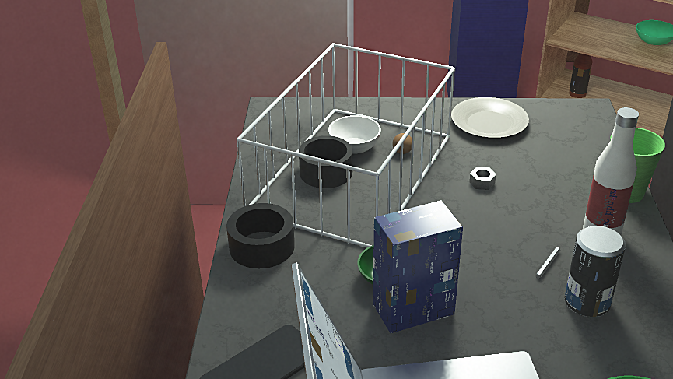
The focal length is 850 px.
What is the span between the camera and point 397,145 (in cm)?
130.9

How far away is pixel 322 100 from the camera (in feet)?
5.286

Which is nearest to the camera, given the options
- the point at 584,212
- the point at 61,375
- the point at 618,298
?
the point at 61,375

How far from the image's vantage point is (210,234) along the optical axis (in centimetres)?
234.7

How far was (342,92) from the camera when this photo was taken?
7.276ft

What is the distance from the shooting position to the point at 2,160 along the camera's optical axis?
265.5cm

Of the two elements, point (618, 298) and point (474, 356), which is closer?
point (474, 356)

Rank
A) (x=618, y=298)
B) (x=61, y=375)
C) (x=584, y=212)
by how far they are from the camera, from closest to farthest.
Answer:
(x=61, y=375), (x=618, y=298), (x=584, y=212)

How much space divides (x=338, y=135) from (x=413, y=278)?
1.647 feet

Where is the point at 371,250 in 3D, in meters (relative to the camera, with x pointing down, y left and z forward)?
(0.094, -0.054, 1.307)

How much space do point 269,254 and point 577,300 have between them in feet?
1.507

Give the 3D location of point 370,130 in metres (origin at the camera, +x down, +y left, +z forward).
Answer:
(-0.111, -0.064, 1.588)

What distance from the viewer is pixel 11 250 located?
2.303 meters

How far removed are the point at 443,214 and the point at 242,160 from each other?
1.701 ft

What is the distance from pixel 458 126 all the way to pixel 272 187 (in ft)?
1.251

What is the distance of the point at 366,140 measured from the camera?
1.588 m

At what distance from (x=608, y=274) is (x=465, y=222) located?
289 millimetres

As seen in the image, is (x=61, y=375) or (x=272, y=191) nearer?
(x=61, y=375)

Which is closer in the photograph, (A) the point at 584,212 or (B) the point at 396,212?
(B) the point at 396,212

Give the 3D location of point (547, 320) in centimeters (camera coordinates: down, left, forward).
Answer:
(18.8, -30.3, 121.3)

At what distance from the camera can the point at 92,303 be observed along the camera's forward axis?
4.084ft

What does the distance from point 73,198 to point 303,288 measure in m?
1.680
